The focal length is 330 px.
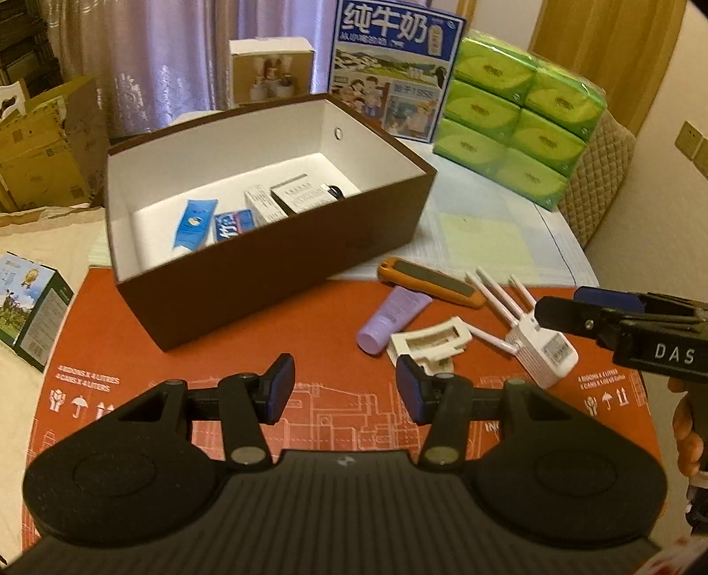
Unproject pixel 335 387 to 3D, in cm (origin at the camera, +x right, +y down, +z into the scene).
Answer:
(-1.0, 10.3, 30.7)

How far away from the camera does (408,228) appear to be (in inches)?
16.01

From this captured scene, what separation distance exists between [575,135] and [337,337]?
503 millimetres

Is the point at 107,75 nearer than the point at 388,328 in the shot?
No

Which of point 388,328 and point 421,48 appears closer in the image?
point 388,328

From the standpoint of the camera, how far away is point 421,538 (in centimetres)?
3.9

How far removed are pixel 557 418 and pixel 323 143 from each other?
1.760ft

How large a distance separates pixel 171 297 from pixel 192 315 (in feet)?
0.130

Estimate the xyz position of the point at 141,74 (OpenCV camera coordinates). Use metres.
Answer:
(-0.987, -0.996, 1.127)

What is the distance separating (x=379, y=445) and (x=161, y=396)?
240mm

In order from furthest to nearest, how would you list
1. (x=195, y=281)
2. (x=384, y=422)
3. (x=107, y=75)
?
(x=107, y=75)
(x=384, y=422)
(x=195, y=281)

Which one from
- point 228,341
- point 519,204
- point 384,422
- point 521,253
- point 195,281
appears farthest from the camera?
point 519,204

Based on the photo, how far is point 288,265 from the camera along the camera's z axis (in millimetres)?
317

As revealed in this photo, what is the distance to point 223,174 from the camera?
0.464m

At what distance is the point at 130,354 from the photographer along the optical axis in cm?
29.2

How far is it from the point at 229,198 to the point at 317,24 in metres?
1.151

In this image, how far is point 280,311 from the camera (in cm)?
35.3

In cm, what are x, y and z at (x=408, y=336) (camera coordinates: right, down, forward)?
(6.2, 5.6, 32.1)

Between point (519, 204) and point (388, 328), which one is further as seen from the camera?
point (519, 204)

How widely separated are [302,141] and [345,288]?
10.83 inches

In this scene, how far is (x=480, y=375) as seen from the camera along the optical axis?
0.329 m

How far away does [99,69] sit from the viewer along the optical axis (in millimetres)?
1019

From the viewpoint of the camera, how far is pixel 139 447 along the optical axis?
5.4cm
